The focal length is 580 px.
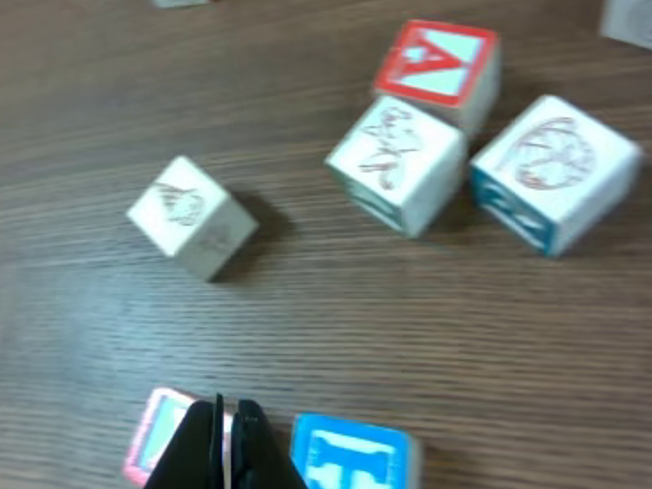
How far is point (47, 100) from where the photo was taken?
0.28m

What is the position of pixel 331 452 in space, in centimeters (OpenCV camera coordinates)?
(0.1, 5.5, 15.7)

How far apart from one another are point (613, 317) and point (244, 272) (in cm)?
11.9

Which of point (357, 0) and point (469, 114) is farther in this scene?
point (357, 0)

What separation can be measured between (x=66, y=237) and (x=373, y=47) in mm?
158

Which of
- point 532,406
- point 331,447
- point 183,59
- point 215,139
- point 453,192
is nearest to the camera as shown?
point 331,447

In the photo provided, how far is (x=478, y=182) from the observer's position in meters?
0.19

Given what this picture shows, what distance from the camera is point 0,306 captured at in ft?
0.80

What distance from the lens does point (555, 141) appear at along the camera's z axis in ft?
0.57

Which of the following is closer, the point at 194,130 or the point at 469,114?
the point at 469,114

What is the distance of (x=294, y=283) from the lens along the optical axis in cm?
21.2

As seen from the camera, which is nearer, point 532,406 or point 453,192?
point 532,406

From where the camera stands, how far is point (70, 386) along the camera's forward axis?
0.22 metres

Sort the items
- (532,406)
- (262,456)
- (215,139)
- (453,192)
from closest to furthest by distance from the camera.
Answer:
(262,456) → (532,406) → (453,192) → (215,139)

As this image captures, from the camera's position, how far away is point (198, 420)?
0.265 ft

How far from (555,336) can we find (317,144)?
106mm

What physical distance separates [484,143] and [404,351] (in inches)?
3.06

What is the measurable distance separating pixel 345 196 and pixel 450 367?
0.229 ft

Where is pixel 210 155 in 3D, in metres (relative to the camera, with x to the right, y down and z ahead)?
(-0.049, -0.038, 0.242)

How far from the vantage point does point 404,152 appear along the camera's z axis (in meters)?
0.18

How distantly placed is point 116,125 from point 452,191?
158 mm

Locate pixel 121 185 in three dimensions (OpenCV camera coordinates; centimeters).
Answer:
(-9.2, -2.6, 24.9)

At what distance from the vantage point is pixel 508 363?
18.6 centimetres
